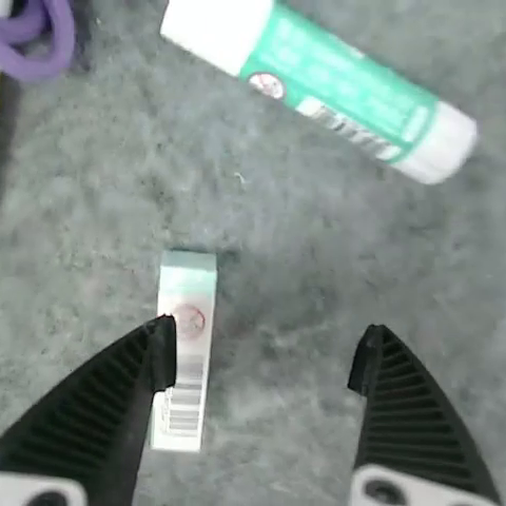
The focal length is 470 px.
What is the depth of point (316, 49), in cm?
11.5
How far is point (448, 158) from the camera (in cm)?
12.5
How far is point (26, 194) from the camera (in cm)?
13.7
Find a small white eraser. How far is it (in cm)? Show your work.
Location: (186, 348)
Endpoints: (174, 451), (190, 252)
Span in pixels = √((190 − 174)² + (451 − 252)²) = 200 px
True span ≈ 6.3 cm
Depth = focal length × true span / span in pixels = 470 × 6.3 / 200 = 14.8 cm
